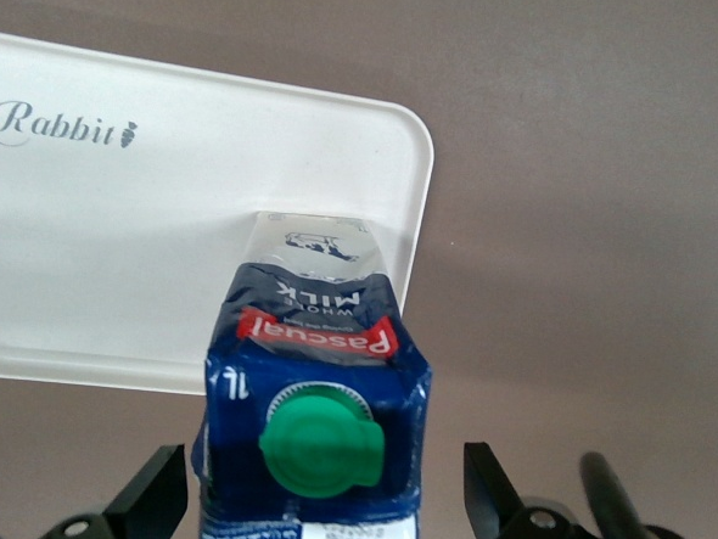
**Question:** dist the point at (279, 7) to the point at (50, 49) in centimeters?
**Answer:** 14 cm

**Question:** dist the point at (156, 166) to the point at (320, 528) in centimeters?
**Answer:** 24 cm

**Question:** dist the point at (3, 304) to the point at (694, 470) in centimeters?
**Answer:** 58 cm

